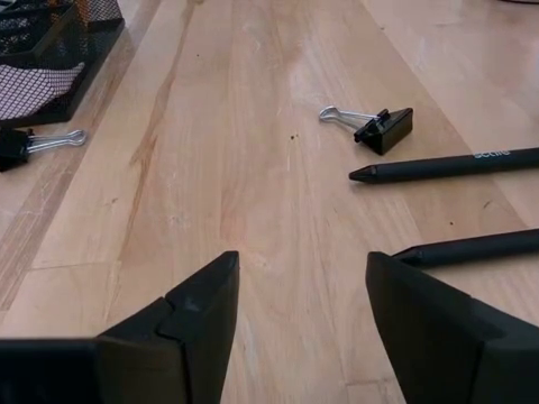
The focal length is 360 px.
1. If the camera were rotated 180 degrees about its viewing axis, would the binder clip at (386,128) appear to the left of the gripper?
yes
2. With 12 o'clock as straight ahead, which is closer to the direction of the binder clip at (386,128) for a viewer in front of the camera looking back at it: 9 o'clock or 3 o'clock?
9 o'clock
